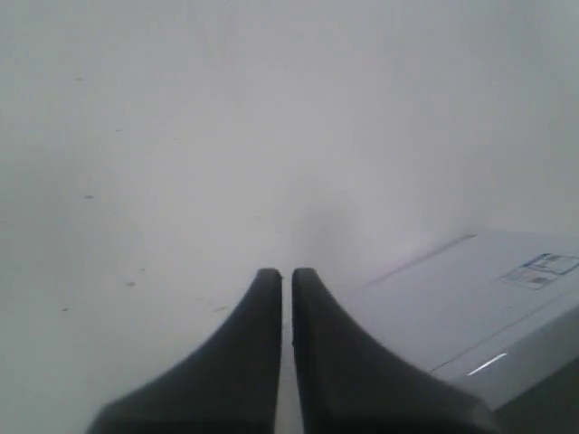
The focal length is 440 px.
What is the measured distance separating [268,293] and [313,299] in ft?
0.04

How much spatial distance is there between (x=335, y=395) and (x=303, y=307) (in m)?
0.04

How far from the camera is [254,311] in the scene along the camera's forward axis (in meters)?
0.09

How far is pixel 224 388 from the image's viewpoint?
6.1 centimetres

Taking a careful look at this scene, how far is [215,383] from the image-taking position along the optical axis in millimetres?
63

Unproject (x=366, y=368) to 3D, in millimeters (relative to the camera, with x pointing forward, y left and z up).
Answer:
(65, -12, -25)

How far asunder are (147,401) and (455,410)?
0.04 m

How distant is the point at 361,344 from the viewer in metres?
0.07

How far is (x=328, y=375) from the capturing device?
0.06m

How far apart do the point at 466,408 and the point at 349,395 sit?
0.045 feet

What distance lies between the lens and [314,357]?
2.83 inches

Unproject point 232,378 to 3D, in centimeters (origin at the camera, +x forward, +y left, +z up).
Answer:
(6.4, 0.8, -2.6)

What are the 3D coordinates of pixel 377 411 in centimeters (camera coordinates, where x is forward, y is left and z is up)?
(5.1, -1.0, -2.4)

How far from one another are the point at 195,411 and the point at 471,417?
0.103 feet

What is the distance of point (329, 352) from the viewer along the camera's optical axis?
0.236 ft

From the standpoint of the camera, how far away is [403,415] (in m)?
0.05

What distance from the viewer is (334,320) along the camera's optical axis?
0.08 meters
